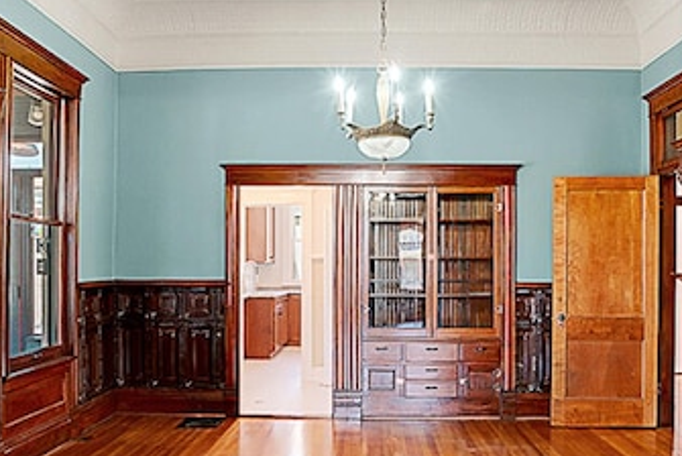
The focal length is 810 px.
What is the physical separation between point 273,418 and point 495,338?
2.16 metres

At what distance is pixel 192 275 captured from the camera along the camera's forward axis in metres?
7.76

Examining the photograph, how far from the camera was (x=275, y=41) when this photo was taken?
7698 mm

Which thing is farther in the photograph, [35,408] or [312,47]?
[312,47]

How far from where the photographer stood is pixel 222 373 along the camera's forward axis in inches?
302

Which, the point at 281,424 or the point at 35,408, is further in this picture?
the point at 281,424

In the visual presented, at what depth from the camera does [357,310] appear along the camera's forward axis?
24.5 ft

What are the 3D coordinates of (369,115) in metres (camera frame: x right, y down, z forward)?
(0.27, -1.05, 7.60)

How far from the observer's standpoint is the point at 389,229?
7573 millimetres

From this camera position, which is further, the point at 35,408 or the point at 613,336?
the point at 613,336

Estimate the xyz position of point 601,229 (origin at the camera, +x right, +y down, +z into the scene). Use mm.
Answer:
(2278, 10, 7009)

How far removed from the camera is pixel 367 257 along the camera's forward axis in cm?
750

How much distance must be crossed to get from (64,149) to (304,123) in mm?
2195

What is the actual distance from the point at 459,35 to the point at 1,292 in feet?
15.0

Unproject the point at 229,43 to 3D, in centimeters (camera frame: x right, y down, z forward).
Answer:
(-105, -173, 774)

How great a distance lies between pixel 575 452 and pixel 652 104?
3235 mm

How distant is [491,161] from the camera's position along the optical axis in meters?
7.60

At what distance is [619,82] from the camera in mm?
7578

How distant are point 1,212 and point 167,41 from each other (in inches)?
118

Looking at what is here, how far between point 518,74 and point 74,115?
3.97m

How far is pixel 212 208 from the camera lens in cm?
777
